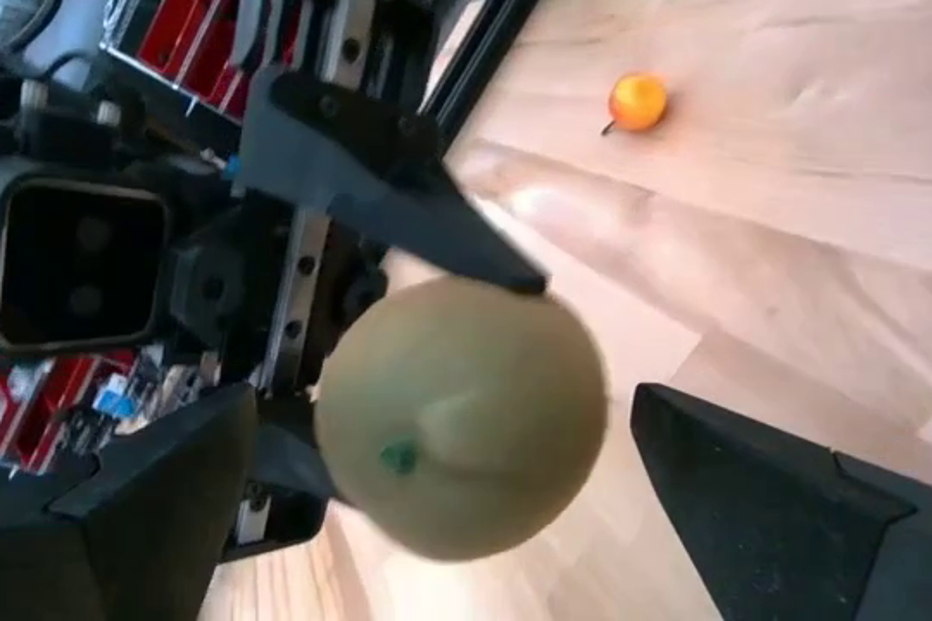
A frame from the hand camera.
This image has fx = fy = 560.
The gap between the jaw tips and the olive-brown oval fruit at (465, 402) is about 22 millimetres.
